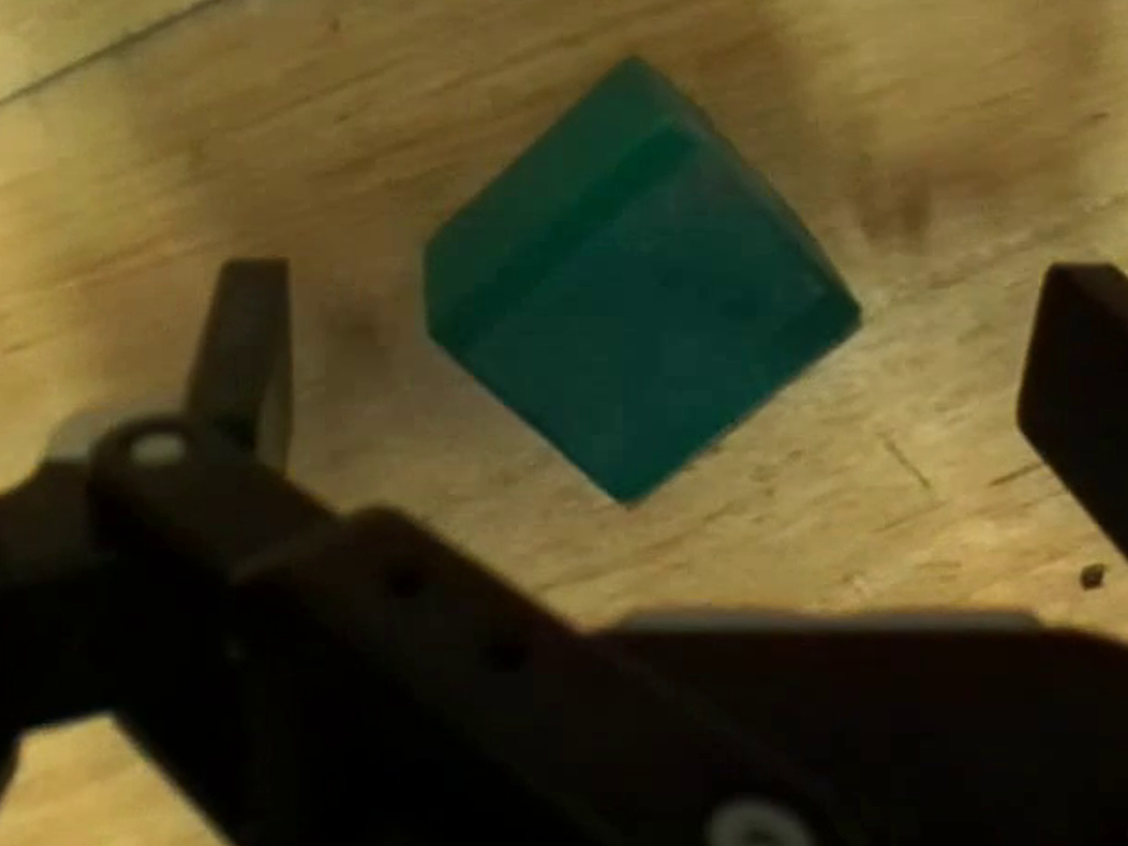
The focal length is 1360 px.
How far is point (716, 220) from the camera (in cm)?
15.2
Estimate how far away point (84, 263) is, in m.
0.194
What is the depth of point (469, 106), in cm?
18.5
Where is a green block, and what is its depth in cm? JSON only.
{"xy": [640, 298], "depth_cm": 15.5}
